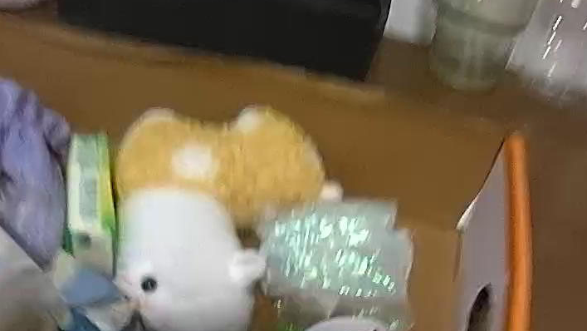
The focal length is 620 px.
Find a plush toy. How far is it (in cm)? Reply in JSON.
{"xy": [262, 166], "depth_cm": 28.9}
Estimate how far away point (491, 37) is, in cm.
43.6
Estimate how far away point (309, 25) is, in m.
0.42
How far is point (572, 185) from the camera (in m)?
0.38
